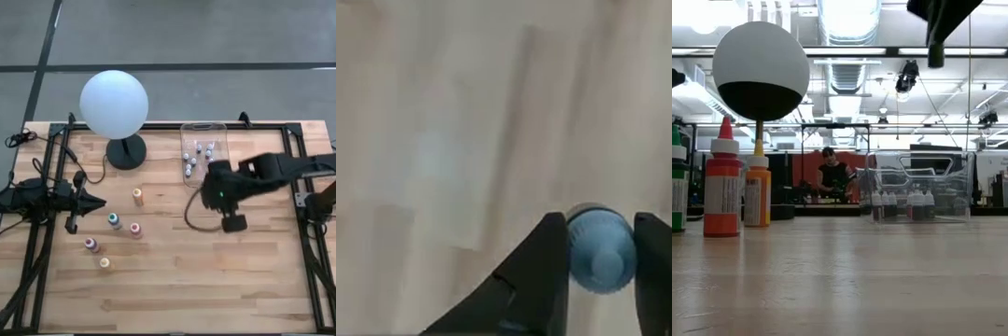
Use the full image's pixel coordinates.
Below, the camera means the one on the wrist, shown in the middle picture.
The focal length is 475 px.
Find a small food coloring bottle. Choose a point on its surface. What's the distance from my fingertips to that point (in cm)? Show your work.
Where the fingertips would meet: at (609, 239), depth ≈ 10.9 cm
Small food coloring bottle: at (600, 253), depth ≈ 9.5 cm
Ahead = object depth - fingertip depth = 9.5 - 10.9 = -1.4 cm
Right of the fingertips ≈ -0.3 cm
Down from the fingertips ≈ 0.1 cm
Straight-line distance = sqrt(ahead^2 + right^2 + down^2) = sqrt((-1.4)^2 + (-0.3)^2 + 0.1^2) = 1.4 cm
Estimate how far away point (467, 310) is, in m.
0.064
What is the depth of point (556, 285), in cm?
7.3
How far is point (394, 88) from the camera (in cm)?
30.9
